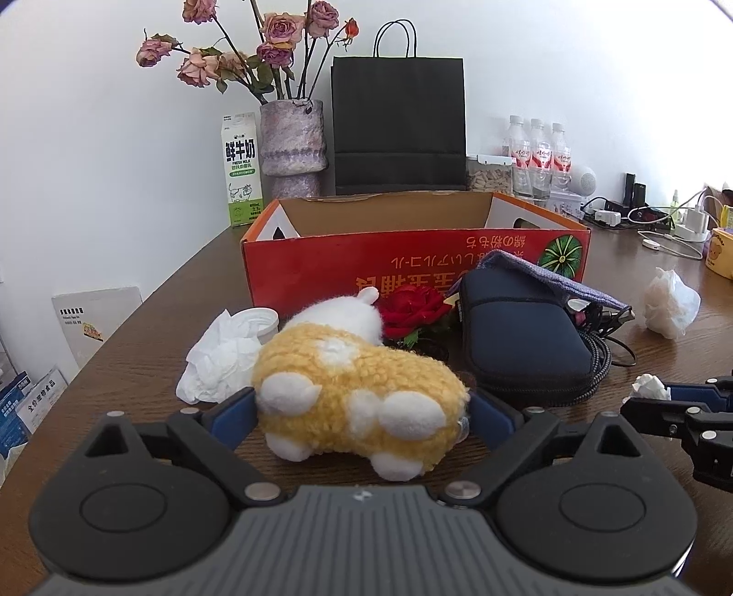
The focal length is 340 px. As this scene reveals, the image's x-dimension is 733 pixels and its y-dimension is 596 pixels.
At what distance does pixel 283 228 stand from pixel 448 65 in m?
0.466

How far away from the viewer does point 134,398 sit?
19.9 centimetres

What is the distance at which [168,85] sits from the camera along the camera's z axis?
1.955 ft

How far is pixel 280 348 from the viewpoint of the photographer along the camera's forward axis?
0.135 m

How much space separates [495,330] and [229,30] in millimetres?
837

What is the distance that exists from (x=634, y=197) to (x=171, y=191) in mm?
1253

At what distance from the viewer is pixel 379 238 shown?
265mm

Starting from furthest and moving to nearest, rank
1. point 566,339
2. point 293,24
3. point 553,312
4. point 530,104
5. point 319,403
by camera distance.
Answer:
point 530,104 > point 293,24 > point 553,312 > point 566,339 > point 319,403

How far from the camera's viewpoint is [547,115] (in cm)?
66.7

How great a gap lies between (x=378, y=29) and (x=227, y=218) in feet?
1.871

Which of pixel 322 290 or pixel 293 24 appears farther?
pixel 293 24

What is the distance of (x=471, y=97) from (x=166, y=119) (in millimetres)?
722

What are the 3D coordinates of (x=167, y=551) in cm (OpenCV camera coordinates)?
(-3.1, 3.9, 3.7)

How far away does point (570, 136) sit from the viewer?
2.259ft

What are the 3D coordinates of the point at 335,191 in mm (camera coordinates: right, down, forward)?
(-60, -246, 704)

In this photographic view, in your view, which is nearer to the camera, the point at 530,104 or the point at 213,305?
the point at 213,305

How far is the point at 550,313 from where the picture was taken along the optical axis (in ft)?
0.618

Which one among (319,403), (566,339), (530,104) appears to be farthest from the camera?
(530,104)

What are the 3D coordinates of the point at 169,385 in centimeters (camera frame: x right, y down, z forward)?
(-13.9, 5.7, 21.4)

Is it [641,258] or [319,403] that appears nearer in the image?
[319,403]

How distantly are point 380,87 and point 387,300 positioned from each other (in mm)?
522

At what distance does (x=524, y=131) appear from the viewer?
0.660m

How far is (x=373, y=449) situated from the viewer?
0.419 feet
